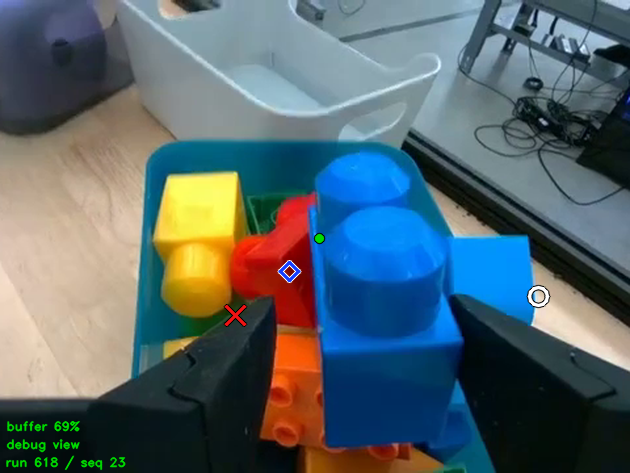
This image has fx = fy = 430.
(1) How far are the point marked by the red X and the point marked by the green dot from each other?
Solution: About 4.0 cm
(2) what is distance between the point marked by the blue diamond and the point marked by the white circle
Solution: About 18.4 cm
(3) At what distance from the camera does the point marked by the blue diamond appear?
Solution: About 14.2 cm
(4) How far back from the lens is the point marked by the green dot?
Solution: About 12.4 cm
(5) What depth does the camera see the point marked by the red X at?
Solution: About 9.2 cm
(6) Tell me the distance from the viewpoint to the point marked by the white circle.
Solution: About 25.4 cm
